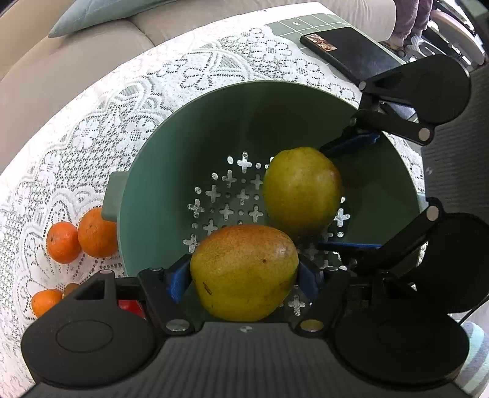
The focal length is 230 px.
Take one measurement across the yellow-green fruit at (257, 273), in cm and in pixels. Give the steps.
Actual span ≈ 5.9 cm
Endpoints: (190, 273), (295, 273)
Span in the image = 295 − 190 = 105 px
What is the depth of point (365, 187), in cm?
17.1
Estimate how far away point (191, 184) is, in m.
0.20
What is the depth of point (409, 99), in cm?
9.2
